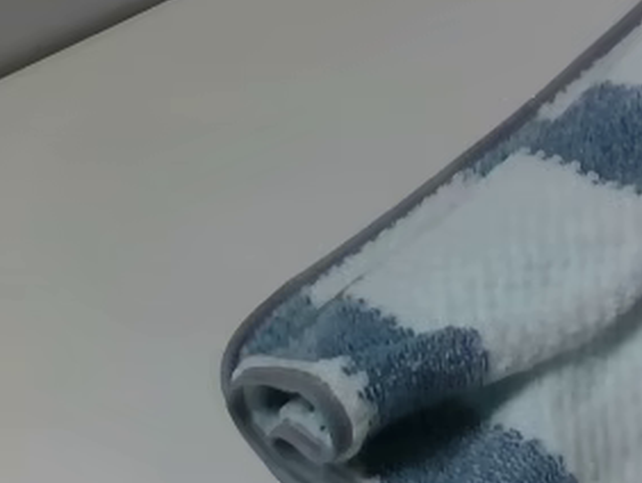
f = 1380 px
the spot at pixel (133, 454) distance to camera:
49 centimeters
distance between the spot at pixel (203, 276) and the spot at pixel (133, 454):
8 centimeters
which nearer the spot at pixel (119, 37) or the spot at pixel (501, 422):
the spot at pixel (501, 422)
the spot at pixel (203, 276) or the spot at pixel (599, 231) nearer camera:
the spot at pixel (599, 231)
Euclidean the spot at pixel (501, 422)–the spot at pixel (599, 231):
7 centimeters
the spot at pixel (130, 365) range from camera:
52 centimeters
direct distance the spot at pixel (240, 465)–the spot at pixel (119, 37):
23 centimeters
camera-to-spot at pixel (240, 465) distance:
49 centimeters
